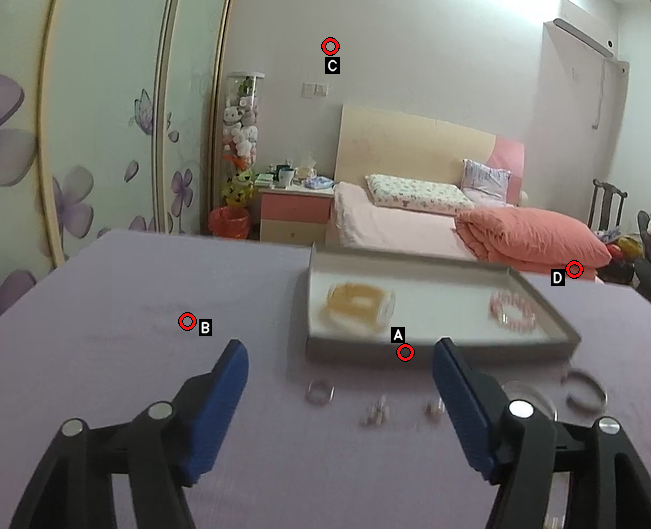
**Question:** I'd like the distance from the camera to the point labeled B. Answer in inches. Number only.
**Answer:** 12.8

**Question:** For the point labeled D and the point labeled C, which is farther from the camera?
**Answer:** point labeled C

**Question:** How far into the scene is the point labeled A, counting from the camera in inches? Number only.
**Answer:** 11.4

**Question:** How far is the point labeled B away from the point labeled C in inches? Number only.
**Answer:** 86.6

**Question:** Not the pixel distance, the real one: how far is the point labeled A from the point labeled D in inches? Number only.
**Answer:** 55.9

